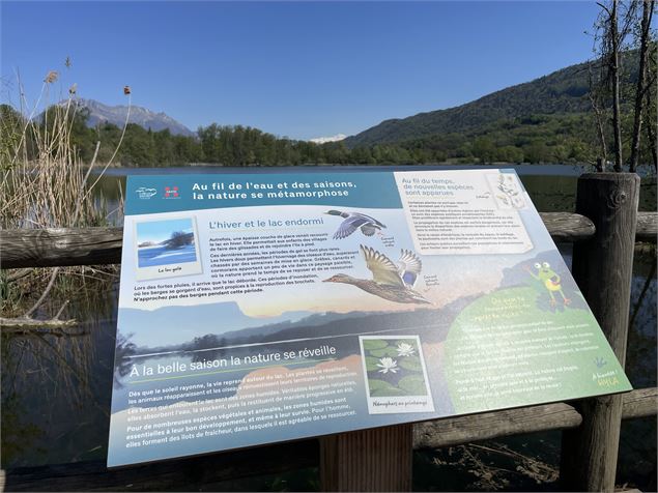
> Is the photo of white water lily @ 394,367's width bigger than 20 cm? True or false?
False.
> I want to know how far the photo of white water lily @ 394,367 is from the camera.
92.7 cm.
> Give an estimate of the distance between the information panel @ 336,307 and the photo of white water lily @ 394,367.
13.5 cm.
